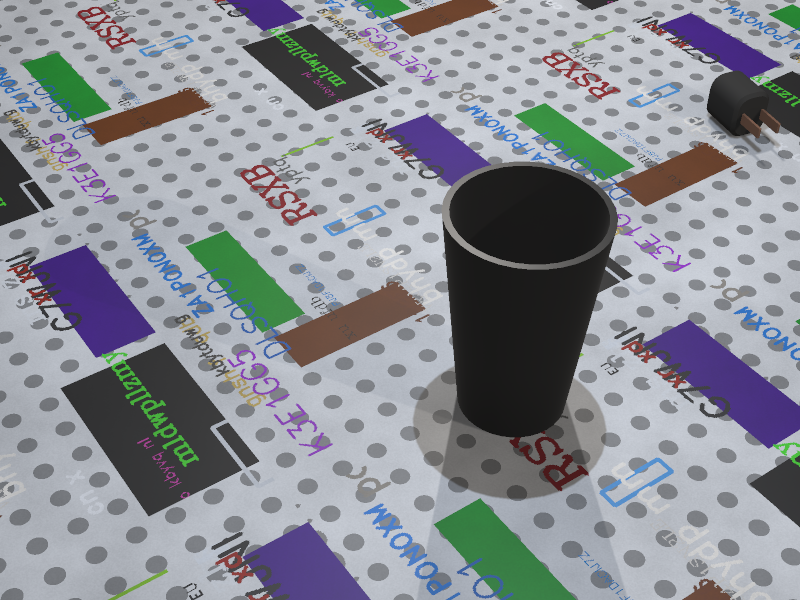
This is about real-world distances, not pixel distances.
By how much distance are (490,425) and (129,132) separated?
0.299 meters

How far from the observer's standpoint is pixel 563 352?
505 mm

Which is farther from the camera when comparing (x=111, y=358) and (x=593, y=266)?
(x=111, y=358)

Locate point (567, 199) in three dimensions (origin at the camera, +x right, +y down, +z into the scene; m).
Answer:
(0.069, -0.041, 0.514)

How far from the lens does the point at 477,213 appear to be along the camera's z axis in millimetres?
518

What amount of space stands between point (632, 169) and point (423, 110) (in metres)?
0.128

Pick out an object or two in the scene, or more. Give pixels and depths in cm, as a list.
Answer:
- plug [740, 105]: 69.6 cm

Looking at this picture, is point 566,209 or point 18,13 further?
point 18,13

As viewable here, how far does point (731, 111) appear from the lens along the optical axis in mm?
701

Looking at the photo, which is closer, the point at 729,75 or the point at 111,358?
the point at 111,358

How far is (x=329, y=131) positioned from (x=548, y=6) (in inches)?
7.99

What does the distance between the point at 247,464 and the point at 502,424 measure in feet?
0.360

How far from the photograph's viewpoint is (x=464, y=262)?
18.81 inches

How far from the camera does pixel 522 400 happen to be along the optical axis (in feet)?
1.709

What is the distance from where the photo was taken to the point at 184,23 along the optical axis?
80.3 cm

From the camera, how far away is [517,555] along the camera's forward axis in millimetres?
493

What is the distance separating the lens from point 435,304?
60.4 cm

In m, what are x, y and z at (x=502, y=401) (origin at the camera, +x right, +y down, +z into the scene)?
(0.043, 0.043, 0.523)
